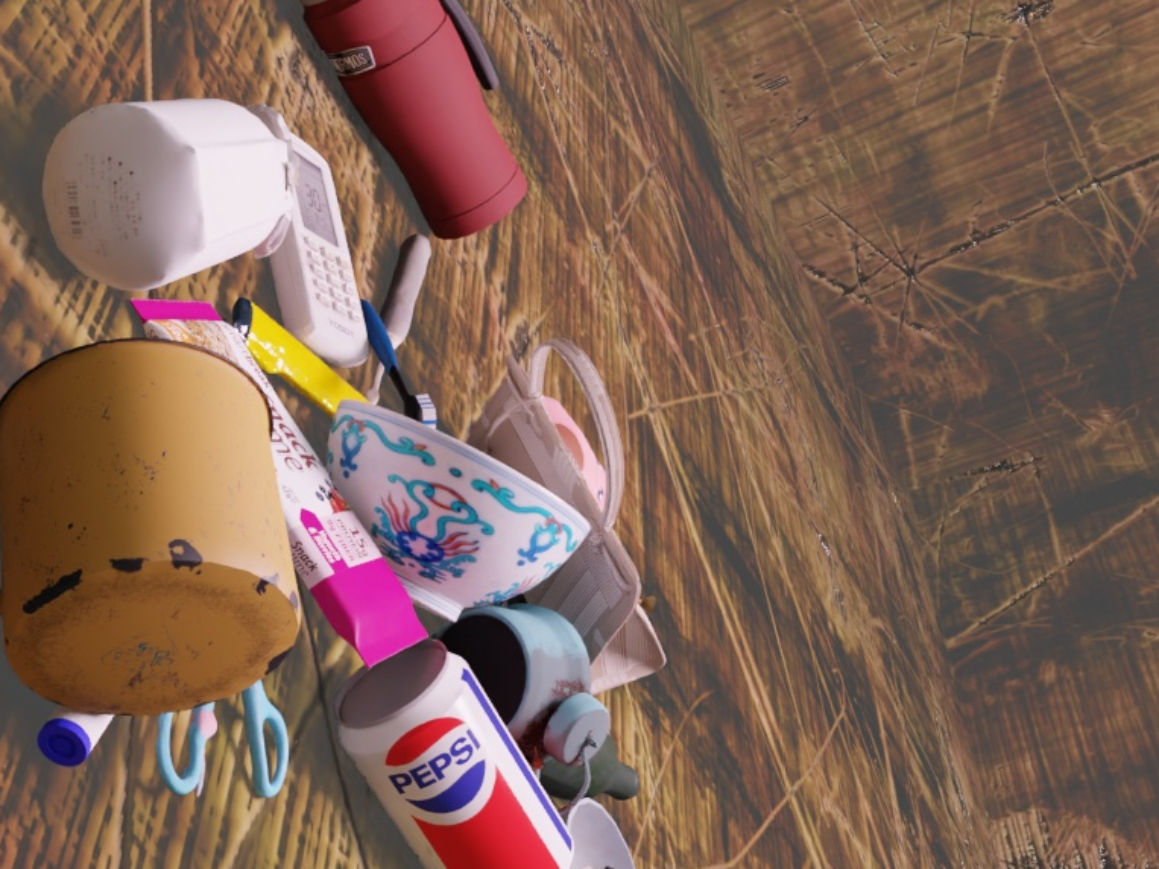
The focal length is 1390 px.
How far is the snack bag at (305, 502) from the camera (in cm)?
64.3
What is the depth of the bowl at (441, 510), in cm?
71.3
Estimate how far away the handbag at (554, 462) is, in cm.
78.2
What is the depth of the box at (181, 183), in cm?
62.9
